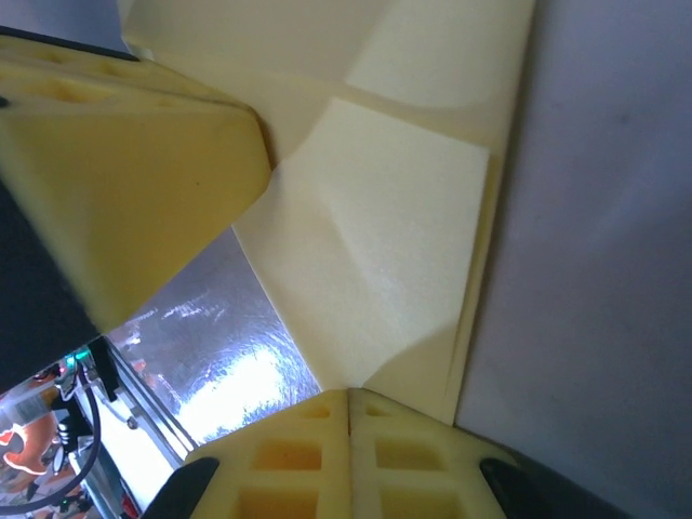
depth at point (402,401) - 82 mm
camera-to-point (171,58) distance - 92 mm
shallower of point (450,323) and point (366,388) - point (450,323)
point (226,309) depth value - 127 mm
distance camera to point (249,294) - 112 mm
